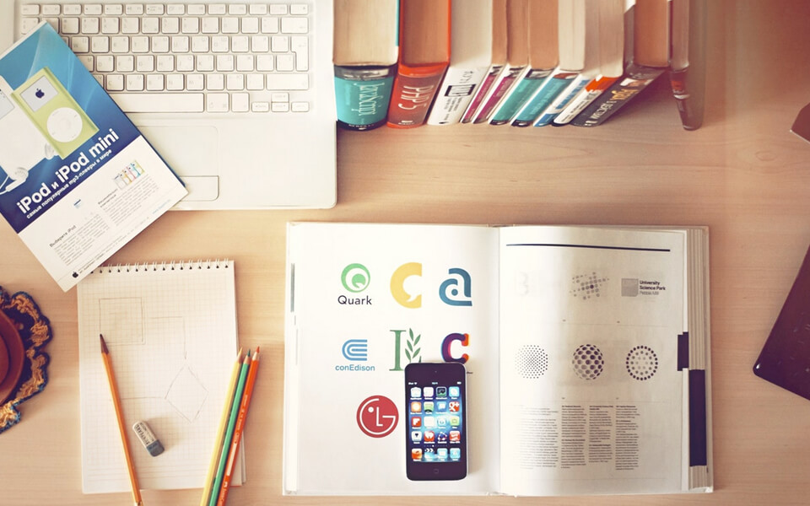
(1) open gripper how much for the black smartphone in cm?
Solution: About 5.5 cm.
(2) Does the spiral notebook fit in 11 cm of space side to side? Yes or no?
Solution: No.
(3) Need the spiral notebook's length. [cm]
Solution: About 21.5 cm.
(4) the open book page at pixel (375, 344), width
[cm]
Solution: About 20.4 cm.
(5) Give the true size of the spiral binding along its longest axis. [cm]
Solution: About 13.4 cm.
(6) Before I go further, how long is the open book in cm?
Solution: About 39.8 cm.
